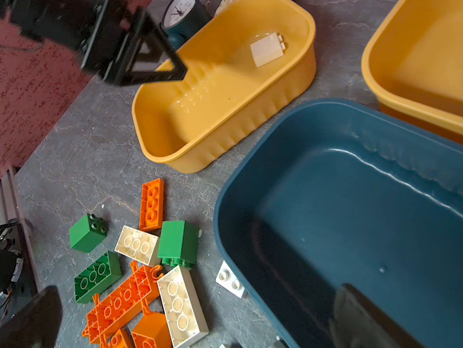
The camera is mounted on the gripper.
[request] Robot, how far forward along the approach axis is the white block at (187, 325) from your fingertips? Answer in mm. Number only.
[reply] 106
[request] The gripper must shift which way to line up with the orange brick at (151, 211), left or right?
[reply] left
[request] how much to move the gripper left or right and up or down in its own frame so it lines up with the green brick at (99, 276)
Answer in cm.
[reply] left 12.4, down 21.7
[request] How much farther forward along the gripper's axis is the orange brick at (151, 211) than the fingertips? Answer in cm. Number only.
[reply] 23.5
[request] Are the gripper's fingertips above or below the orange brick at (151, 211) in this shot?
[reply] below
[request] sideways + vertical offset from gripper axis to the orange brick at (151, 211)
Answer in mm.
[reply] left 56, down 150
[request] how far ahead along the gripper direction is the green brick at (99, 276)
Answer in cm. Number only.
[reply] 19.2
